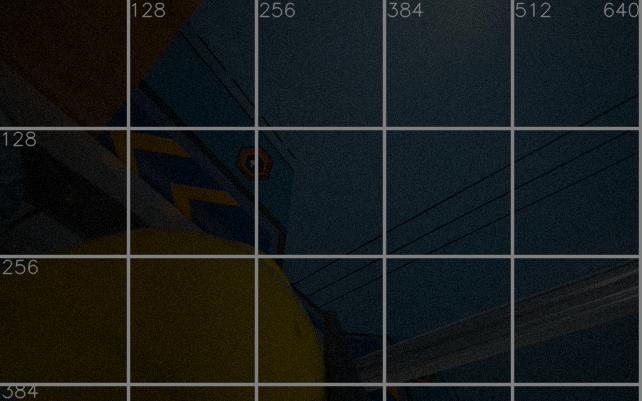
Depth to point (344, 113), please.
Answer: 24.7 cm
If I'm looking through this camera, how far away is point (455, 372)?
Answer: 39.9 cm
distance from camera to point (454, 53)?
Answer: 21.8 cm
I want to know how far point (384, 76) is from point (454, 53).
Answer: 6.8 cm
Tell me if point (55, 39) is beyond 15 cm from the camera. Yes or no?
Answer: Yes
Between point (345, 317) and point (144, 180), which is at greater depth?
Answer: Point (345, 317)
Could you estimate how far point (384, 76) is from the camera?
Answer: 22.9 cm
